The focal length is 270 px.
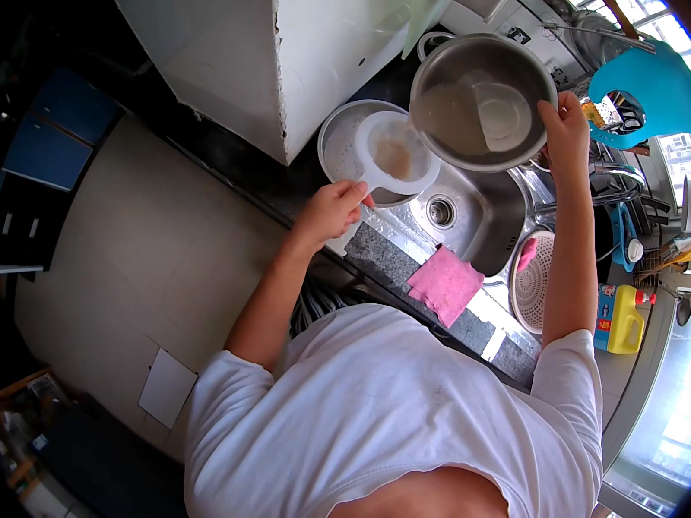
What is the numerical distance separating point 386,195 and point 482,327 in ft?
1.29

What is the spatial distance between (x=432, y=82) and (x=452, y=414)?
0.42 meters

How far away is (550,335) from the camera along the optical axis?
0.26 metres

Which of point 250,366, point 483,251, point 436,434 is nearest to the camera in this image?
point 436,434

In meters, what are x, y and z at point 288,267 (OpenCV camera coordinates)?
(-0.069, 0.011, 0.318)

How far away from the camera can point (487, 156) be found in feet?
1.13

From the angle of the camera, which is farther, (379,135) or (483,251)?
(483,251)

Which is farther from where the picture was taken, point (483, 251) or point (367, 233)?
point (483, 251)

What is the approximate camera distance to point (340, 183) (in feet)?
1.14

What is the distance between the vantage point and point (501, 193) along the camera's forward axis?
720mm

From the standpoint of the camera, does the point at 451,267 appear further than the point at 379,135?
Yes

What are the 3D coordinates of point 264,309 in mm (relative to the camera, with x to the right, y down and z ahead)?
(-99, 62, 312)

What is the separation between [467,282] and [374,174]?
351 mm

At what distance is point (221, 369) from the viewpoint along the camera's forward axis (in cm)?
28.2

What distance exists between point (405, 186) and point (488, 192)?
540 mm

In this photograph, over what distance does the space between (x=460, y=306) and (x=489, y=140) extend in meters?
0.36

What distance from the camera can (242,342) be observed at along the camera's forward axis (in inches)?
12.19

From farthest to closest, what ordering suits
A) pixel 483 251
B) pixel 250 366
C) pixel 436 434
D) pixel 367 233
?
pixel 483 251, pixel 367 233, pixel 250 366, pixel 436 434

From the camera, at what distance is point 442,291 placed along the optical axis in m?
0.55

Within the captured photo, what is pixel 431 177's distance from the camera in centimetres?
39.0

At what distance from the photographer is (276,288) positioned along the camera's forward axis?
1.040ft

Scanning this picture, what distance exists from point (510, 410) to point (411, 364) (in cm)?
11.7

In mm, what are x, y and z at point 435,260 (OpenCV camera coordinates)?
(189, 3, 542)
